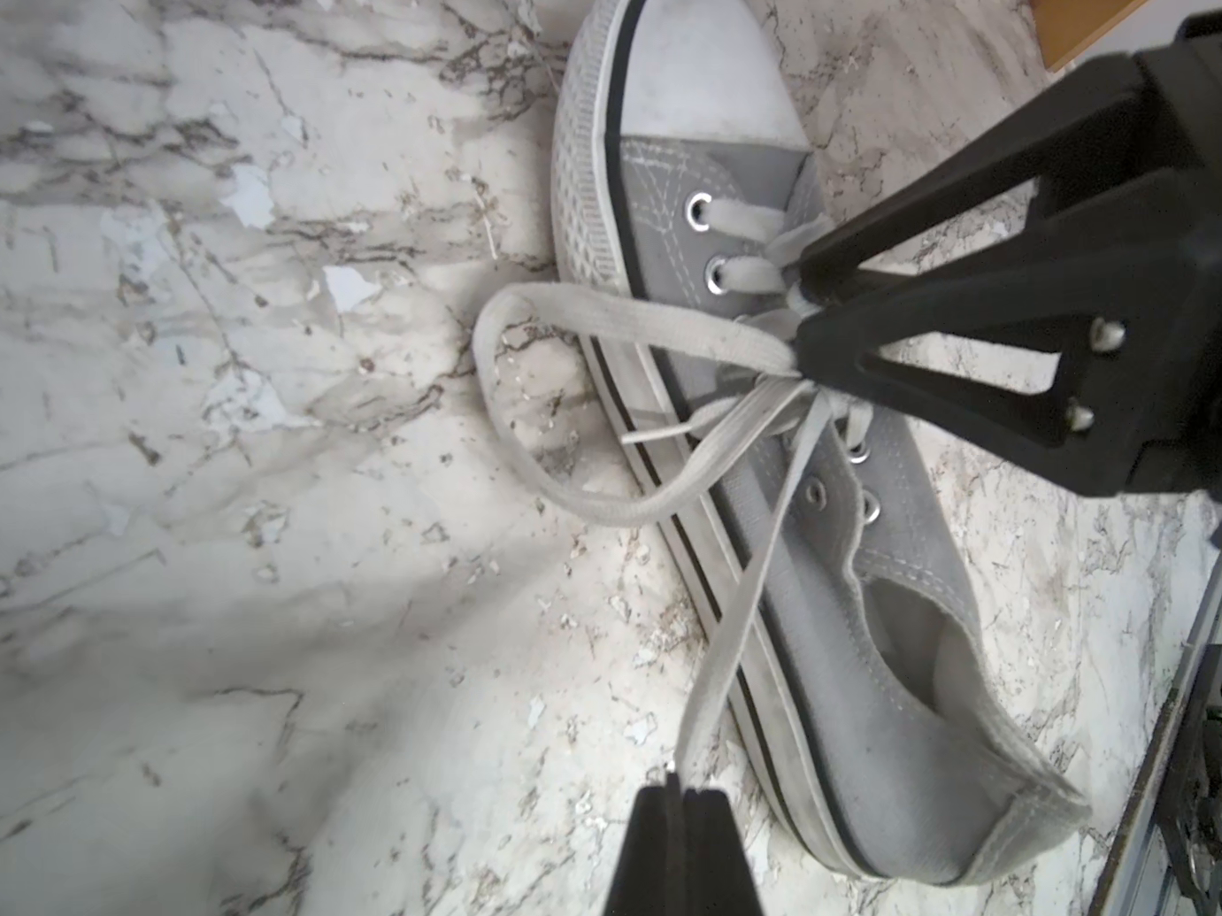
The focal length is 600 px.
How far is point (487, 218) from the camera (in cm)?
15.6
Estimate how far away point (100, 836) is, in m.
0.095
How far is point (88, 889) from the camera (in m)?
0.094
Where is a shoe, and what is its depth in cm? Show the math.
Pixel: (787, 488)
Endpoints: (565, 76), (898, 876)
Size in pixels = sqrt((898 - 565)**2 + (876 - 76)**2) = 867 px
Real size ~ 21.2 cm
Depth = focal length * real size / size in pixels = 600 * 21.2 / 867 = 14.7 cm
